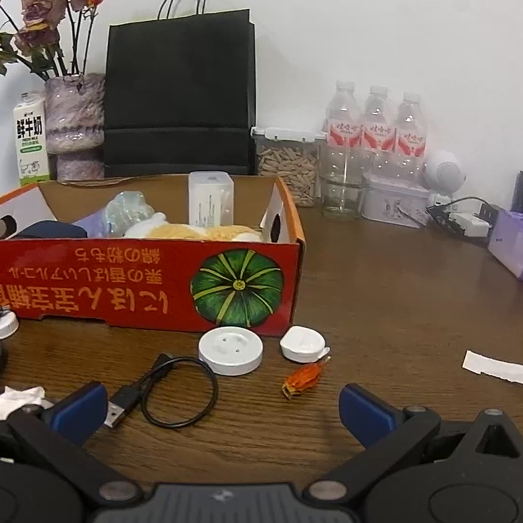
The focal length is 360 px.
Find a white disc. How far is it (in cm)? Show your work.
Position in the image: (231, 351)
Edge pixels: (198, 351), (263, 351)
Span in pixels = 263 − 198 = 65 px
True span ≈ 4.0 cm
Depth = focal length × true span / span in pixels = 360 × 4.0 / 65 = 22.2 cm
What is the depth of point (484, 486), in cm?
4.7
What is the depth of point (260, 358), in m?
0.220
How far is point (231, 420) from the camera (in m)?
0.185
